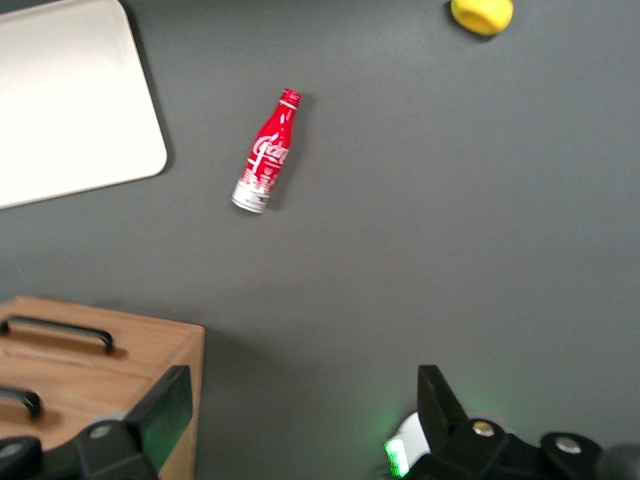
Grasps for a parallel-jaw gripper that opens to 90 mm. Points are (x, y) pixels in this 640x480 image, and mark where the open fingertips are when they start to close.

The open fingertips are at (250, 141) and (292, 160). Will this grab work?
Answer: Yes

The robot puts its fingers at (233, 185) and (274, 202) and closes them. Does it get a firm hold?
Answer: No

